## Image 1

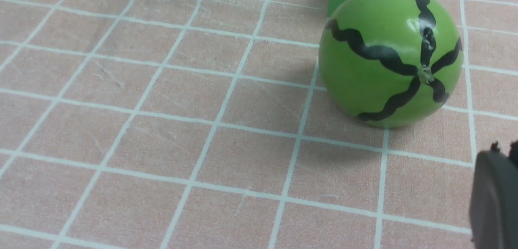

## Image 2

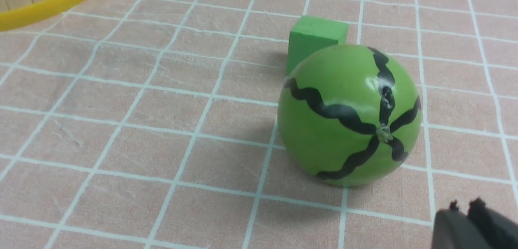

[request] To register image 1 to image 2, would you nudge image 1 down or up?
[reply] Down.
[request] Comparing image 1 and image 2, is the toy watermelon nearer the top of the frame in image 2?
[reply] No.
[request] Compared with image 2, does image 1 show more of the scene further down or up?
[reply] Down.
